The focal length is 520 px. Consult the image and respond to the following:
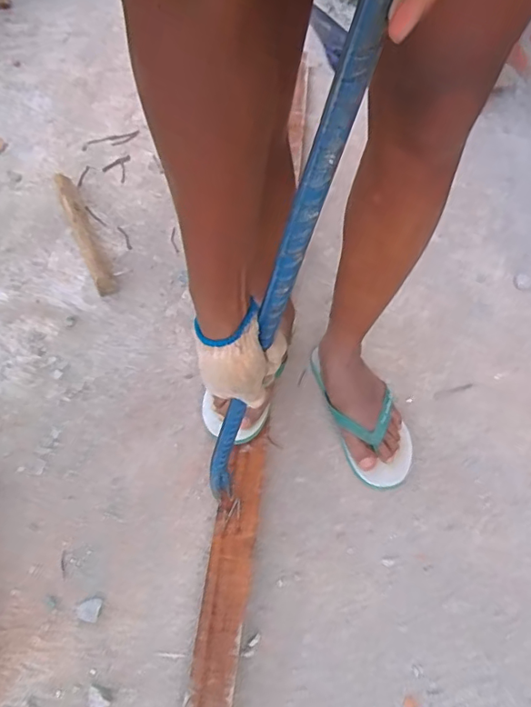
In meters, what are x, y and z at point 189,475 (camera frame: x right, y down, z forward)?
(-0.116, 0.186, 0.785)

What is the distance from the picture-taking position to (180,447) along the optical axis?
808mm

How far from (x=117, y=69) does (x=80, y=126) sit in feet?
0.89

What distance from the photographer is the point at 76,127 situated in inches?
49.98

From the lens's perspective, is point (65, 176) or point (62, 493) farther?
point (65, 176)

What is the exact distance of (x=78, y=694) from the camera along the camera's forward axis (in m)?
0.61

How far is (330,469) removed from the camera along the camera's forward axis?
779 millimetres

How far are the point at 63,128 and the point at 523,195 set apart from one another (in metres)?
1.11

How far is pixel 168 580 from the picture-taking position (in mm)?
699

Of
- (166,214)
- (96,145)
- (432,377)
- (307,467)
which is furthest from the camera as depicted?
(96,145)

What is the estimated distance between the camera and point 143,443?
2.636ft

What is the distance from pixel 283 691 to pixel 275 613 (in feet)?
0.28

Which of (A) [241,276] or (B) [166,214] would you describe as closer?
(A) [241,276]

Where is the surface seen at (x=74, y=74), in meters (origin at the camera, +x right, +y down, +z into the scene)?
(-0.518, -0.756, 1.393)

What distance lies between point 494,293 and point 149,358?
0.70 meters

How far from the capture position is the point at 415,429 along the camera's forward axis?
85.2cm

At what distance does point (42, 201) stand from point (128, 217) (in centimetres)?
18.9

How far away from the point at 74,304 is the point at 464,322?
74.1cm

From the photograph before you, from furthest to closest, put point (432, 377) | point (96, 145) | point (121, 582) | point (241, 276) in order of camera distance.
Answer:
point (96, 145), point (432, 377), point (121, 582), point (241, 276)

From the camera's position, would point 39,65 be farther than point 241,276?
Yes

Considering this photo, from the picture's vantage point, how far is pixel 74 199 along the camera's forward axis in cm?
108.9

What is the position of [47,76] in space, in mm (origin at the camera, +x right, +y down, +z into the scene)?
(-588, -747, 1391)

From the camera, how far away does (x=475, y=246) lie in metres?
1.14
